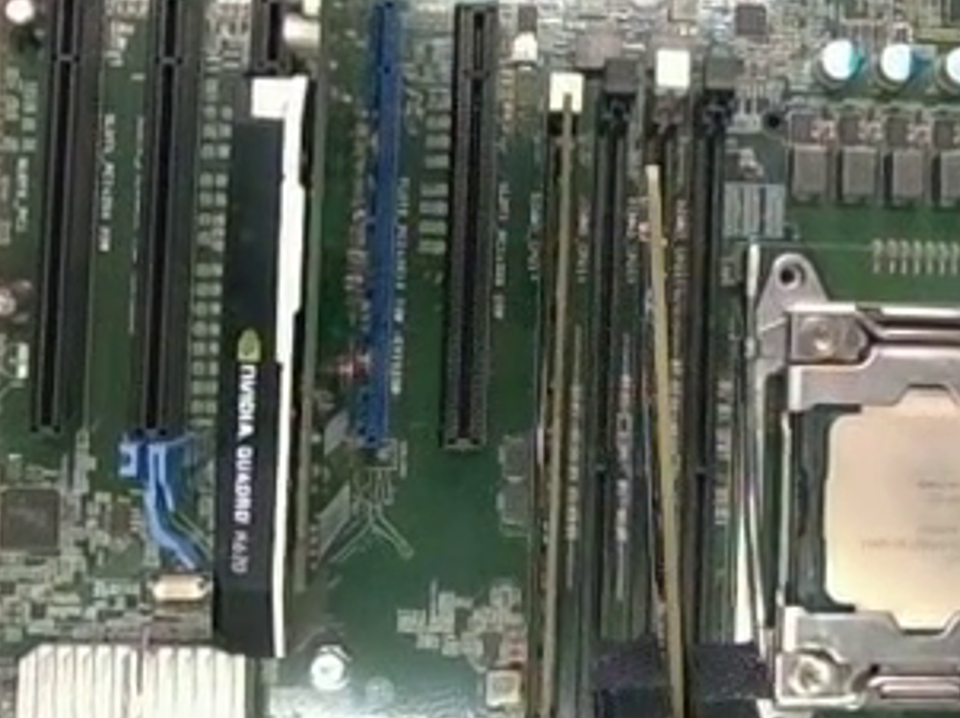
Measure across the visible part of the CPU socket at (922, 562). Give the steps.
Actual span ≈ 8.3 cm
Endpoints: (914, 709), (937, 306)
Span in pixels = √((937 − 914)² + (709 − 306)²) = 404 px
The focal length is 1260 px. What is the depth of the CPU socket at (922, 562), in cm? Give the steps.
Distance = focal length × actual span / span in pixels = 1260 × 8.3 / 404 = 25.9 cm
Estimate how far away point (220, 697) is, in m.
0.247
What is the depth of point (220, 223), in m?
0.256
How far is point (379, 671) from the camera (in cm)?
25.6
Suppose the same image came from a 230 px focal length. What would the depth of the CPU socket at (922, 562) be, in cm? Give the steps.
Distance = focal length × actual span / span in pixels = 230 × 8.3 / 404 = 4.7 cm
